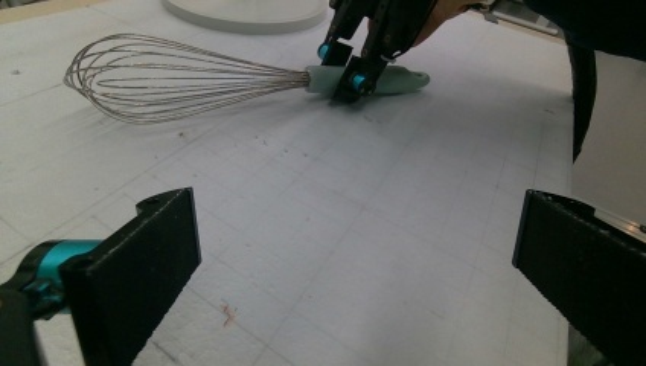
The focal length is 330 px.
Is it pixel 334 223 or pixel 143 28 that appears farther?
pixel 143 28

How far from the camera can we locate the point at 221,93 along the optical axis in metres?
0.28

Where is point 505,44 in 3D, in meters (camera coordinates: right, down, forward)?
(0.255, -0.194, 0.460)

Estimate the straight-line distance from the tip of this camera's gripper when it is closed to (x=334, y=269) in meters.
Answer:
0.07

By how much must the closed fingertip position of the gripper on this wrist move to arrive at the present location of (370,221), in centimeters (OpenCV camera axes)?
(1.9, 1.6, 8.7)

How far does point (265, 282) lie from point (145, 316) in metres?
0.10

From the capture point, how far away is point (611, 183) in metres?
1.27

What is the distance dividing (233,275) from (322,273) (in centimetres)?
4.5

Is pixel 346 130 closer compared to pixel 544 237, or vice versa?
pixel 544 237

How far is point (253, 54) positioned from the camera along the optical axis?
334 mm

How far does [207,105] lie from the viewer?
26.2 centimetres

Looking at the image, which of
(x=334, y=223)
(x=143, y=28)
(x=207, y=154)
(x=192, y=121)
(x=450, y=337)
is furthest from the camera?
(x=143, y=28)

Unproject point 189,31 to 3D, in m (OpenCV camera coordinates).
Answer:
(-0.143, -0.162, 0.352)

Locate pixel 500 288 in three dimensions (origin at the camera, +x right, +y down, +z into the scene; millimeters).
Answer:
(97, 58, 180)

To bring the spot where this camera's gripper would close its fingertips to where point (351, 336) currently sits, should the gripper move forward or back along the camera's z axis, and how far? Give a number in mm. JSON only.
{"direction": "forward", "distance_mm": 38}

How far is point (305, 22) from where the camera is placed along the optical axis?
1.275 ft

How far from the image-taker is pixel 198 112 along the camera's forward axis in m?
0.25

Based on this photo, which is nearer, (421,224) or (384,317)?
(384,317)

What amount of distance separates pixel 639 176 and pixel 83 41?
1702 mm

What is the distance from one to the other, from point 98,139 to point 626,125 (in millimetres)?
1643

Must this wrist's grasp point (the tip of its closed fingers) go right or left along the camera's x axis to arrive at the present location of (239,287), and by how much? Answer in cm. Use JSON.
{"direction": "left", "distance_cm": 5.0}

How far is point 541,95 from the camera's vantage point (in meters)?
0.36

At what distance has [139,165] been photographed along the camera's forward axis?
20.7 centimetres

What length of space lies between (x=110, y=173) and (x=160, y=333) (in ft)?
0.36

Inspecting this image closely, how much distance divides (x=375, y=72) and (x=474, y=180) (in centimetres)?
11.2

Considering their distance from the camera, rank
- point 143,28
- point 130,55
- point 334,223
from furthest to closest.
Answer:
point 143,28 > point 130,55 > point 334,223

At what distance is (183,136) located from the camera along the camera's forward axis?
0.762 ft
